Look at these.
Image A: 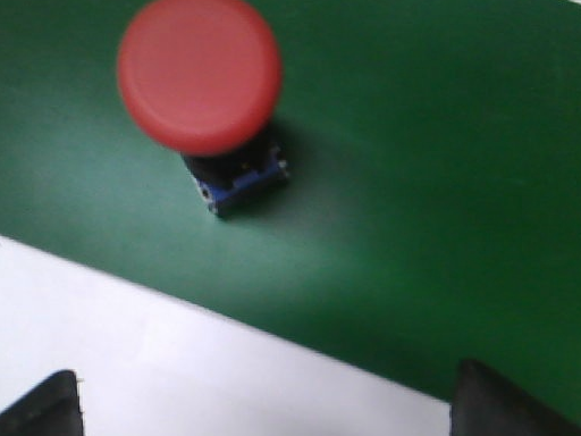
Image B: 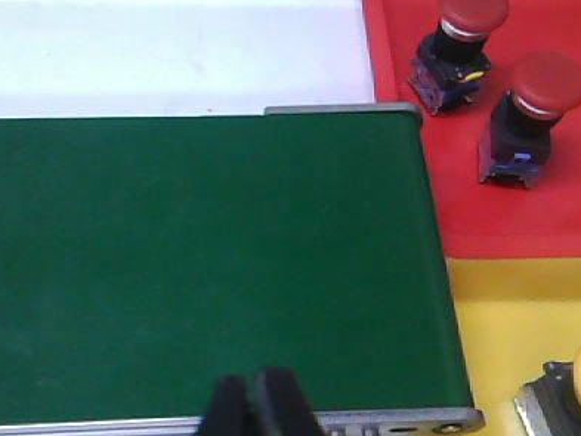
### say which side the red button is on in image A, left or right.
Left

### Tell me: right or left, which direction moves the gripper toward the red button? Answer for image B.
Right

